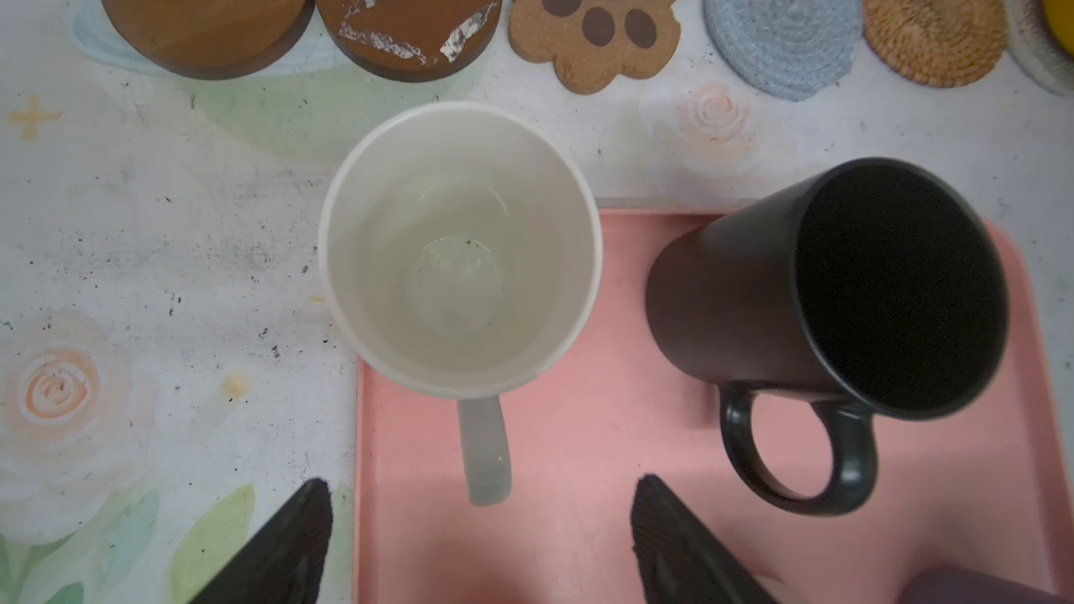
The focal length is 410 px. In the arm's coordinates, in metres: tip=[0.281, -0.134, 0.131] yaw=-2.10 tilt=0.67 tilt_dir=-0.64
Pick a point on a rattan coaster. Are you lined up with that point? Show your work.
Rattan coaster: pixel (936, 25)
Where the gripper would land, going straight down: (471, 469)
Offset right in the picture ≈ 0.316 m
Offset up in the picture ≈ 0.231 m
Picture right, in the arm's axes = (cos(yaw), sin(yaw)) = (cos(-2.10), sin(-2.10)) = (-0.505, -0.863)
Picture up, in the arm's axes = (-sin(yaw), cos(yaw)) = (0.863, -0.505)
Move = offset right · picture right + offset up · picture up = 0.316 · (-0.505, -0.863) + 0.231 · (0.863, -0.505) = (0.040, -0.389) m
Target = tip + move = (0.281, -0.134) + (0.040, -0.389) = (0.321, -0.523) m
Length of the move = √(0.040² + (-0.389)²) = 0.391 m
Lined up (within 0.02 m)? 0.391 ≥ 0.02, so no
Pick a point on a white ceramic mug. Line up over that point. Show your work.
White ceramic mug: pixel (460, 247)
Where the gripper would land, going straight down: (471, 469)
Offset right in the picture ≈ 0.000 m
Offset up in the picture ≈ 0.086 m
Picture right, in the arm's axes = (cos(yaw), sin(yaw)) = (cos(-2.10), sin(-2.10)) = (-0.505, -0.863)
Picture up, in the arm's axes = (-sin(yaw), cos(yaw)) = (0.863, -0.505)
Move = offset right · picture right + offset up · picture up = 0.000 · (-0.505, -0.863) + 0.086 · (0.863, -0.505) = (0.074, -0.043) m
Target = tip + move = (0.281, -0.134) + (0.074, -0.043) = (0.355, -0.177) m
Length of the move = √(0.074² + (-0.043)²) = 0.086 m
Lined up to begin with (within 0.02 m)? 0.086 ≥ 0.02, so no
